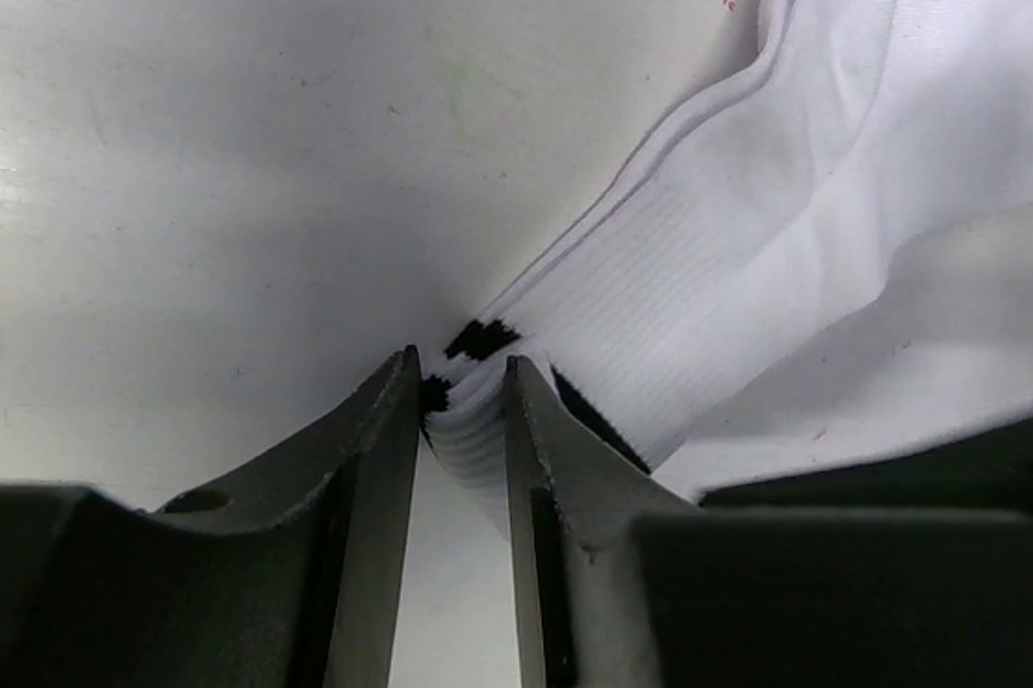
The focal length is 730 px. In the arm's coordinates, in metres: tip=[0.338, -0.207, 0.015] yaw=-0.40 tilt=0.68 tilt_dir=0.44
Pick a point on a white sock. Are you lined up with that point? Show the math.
White sock: at (913, 110)
Spot straight below the gripper: (443, 352)
Error right in the picture ≈ 0.129 m
Error up in the picture ≈ 0.044 m
Picture right, in the arm's axes = (cos(yaw), sin(yaw)) = (cos(-0.40), sin(-0.40)) = (0.921, -0.389)
Picture up, in the arm's axes = (-sin(yaw), cos(yaw)) = (0.389, 0.921)
Move = error right · picture right + error up · picture up = 0.129 · (0.921, -0.389) + 0.044 · (0.389, 0.921) = (0.136, -0.010) m
Target = tip + move = (0.338, -0.207) + (0.136, -0.010) = (0.474, -0.217) m
Length of the move = √(0.136² + (-0.010)²) = 0.136 m
Lined up (within 0.02 m)? 0.136 ≥ 0.02, so no
